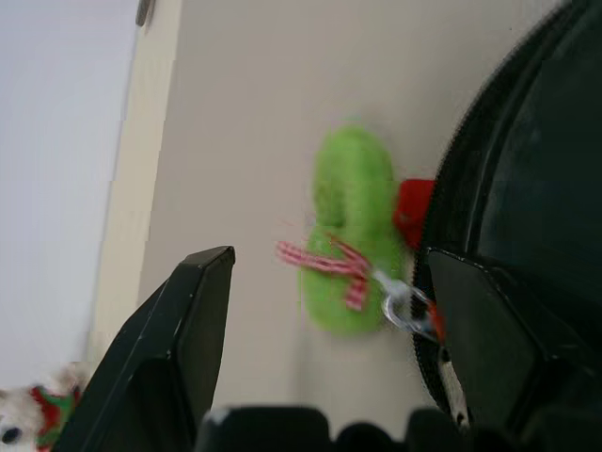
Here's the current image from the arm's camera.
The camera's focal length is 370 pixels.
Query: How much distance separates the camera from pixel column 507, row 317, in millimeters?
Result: The camera is 66 millimeters from pixel column 507, row 317.
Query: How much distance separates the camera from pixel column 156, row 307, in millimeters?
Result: The camera is 68 millimeters from pixel column 156, row 307.
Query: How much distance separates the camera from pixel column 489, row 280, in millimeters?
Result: The camera is 75 millimeters from pixel column 489, row 280.
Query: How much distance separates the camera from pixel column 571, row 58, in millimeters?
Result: The camera is 86 millimeters from pixel column 571, row 58.
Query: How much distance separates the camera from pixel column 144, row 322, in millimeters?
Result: The camera is 66 millimeters from pixel column 144, row 322.
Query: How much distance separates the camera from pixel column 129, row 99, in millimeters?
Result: The camera is 520 millimeters from pixel column 129, row 99.
